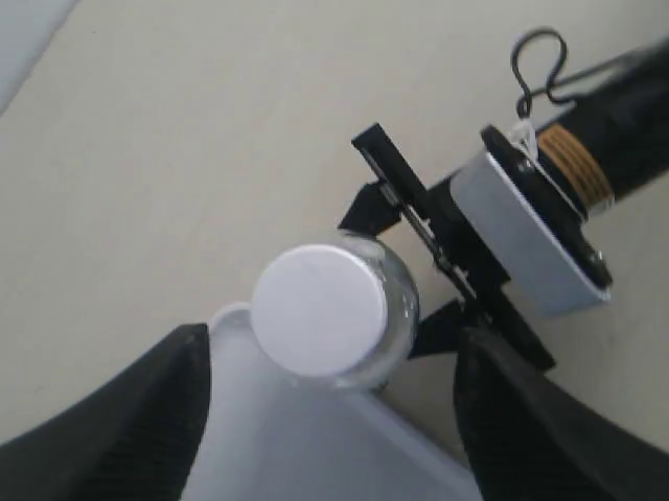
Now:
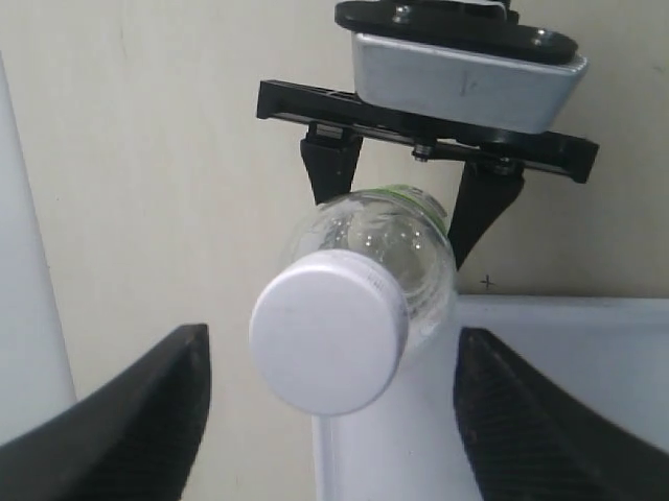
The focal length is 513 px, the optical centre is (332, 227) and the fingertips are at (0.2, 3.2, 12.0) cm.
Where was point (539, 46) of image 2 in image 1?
[591, 261]
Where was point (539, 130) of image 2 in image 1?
[534, 317]
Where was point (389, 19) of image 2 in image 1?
[515, 162]
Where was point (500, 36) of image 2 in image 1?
[571, 233]
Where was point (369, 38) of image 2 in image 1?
[494, 161]
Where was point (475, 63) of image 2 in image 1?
[543, 234]
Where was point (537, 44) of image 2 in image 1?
[591, 259]
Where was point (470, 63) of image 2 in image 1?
[541, 232]
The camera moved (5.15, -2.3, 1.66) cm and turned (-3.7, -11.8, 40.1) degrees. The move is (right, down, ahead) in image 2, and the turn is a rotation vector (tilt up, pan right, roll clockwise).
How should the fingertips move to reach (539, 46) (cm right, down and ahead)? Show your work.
Match in image 1: (591, 261)
Lens distortion: small
With the camera's turn undone = (591, 261) rotated by (3.7, 11.8, -40.1) degrees = (677, -7)
Disparity in x = 677 - 539 = 138 px
Pixels from centre = 677 - 332 = 345 px
Depth = (focal length * move right - pixels from centre * move ahead) / disparity = (513 * 5.15 - 345 * 1.66) / 138 = (2641.95 - 572.7) / 138 = 2069.25 / 138 = 15.0 cm
Right of the camera = (x - centre x) * depth / focal length = (539 - 332) * 15.0 / 513 = 6.1 cm
Down from the camera = (y - centre y) * depth / focal length = (46 - 227) * 15.0 / 513 = -5.3 cm
Offset = (right, down, depth) - fingertips = (6.1, -5.3, 15.0) - (0.2, 3.2, 12.0) = (5.9, -8.5, 3.0) cm
Between the fingers? no
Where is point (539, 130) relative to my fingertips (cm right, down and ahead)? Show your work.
Match in image 1: (534, 317)
Lens distortion: small
With the camera's turn undone = (534, 317) rotated by (3.7, 11.8, -40.1) degrees = (661, 88)
Disparity in x = 661 - 539 = 122 px
Pixels from centre = 661 - 332 = 329 px
Depth = (focal length * move right - pixels from centre * move ahead) / disparity = (513 * 5.15 - 329 * 1.66) / 122 = (2641.95 - 546.14) / 122 = 2095.81 / 122 = 17.2 cm
Right of the camera = (x - centre x) * depth / focal length = (539 - 332) * 17.2 / 513 = 6.9 cm
Down from the camera = (y - centre y) * depth / focal length = (130 - 227) * 17.2 / 513 = -3.3 cm
Offset = (right, down, depth) - fingertips = (6.9, -3.3, 17.2) - (0.2, 3.2, 12.0) = (6.7, -6.5, 5.2) cm
Between the fingers? no
